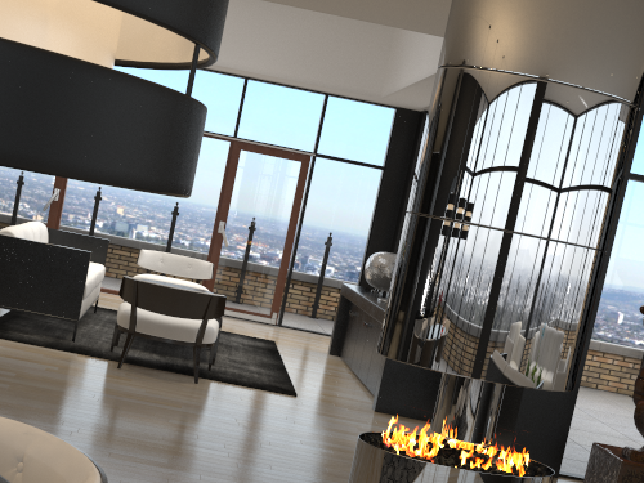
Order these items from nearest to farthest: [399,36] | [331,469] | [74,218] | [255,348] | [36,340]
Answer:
[331,469] < [36,340] < [255,348] < [399,36] < [74,218]

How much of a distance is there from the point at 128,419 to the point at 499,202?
2998 millimetres

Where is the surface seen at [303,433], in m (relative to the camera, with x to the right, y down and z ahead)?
(-0.12, 1.23, 7.28)

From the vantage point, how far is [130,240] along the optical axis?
1483cm

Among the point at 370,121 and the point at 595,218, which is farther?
the point at 370,121

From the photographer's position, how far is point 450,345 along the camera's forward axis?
4524 millimetres

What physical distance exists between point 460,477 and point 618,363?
3497 mm

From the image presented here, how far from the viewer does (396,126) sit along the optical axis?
13208 mm

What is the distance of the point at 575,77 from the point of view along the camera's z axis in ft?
14.9

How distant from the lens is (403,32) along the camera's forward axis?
12.0m

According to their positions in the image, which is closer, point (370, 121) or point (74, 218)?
point (370, 121)

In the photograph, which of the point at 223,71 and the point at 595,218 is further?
the point at 223,71

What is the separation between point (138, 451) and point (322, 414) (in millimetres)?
2470

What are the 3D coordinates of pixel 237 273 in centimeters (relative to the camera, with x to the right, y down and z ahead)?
(-98, 37, 1311)

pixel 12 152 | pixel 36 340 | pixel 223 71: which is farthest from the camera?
pixel 223 71

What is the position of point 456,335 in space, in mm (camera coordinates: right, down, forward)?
(523, 371, 4521)

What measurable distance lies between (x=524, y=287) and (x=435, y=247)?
378 millimetres

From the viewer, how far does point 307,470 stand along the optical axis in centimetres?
626

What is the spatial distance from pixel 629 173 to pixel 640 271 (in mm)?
666

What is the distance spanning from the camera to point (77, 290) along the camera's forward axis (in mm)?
8832

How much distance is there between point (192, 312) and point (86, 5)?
24.8 ft

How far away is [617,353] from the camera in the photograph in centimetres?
774

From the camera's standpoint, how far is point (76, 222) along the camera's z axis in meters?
14.7
